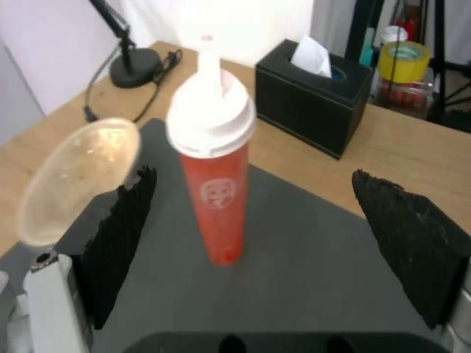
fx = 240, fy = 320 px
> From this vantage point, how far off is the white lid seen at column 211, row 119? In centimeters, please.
21.0
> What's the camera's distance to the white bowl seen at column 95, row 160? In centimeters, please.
42.0
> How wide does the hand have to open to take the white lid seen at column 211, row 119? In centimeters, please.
8.0
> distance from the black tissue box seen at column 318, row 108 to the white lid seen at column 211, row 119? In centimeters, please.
28.8
